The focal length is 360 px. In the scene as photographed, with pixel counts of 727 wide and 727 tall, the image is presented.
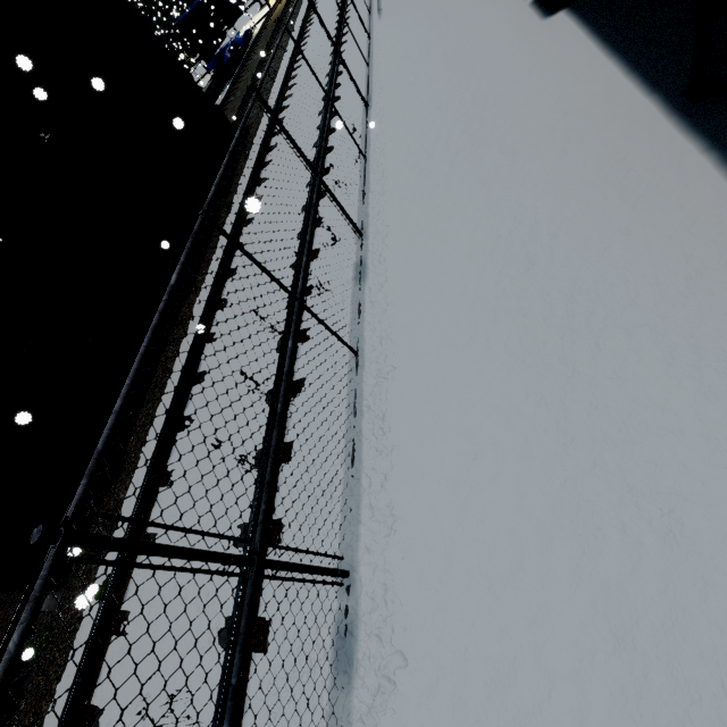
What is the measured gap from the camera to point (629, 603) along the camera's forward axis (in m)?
2.08

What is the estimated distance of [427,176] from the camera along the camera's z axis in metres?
5.21

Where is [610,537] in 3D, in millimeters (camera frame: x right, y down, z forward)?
(1533, 1082, 2256)

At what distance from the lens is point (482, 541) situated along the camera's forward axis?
254cm

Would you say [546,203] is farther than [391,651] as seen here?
Yes

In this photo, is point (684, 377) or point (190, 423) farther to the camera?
point (190, 423)

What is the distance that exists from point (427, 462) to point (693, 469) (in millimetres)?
1712

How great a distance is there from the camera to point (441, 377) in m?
3.36

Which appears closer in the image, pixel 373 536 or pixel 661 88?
pixel 373 536

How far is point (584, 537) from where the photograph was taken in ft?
7.58

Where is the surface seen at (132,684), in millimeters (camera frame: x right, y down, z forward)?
(-2174, 3017, 3418)

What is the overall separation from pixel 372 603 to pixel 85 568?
14.8 ft

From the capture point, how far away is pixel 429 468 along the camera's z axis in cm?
298

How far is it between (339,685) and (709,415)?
309 centimetres

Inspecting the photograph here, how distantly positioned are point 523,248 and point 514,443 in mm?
2083

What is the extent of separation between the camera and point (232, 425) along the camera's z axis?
455cm

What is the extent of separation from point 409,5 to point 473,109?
726 centimetres

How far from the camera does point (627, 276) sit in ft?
10.3

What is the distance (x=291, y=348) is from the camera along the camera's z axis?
9.88ft

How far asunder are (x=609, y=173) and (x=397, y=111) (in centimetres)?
436

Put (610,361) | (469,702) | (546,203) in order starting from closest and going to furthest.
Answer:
(469,702), (610,361), (546,203)

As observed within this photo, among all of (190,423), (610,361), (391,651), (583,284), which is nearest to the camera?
(391,651)

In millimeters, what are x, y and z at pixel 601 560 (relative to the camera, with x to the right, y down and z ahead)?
(1447, 1199, 2211)
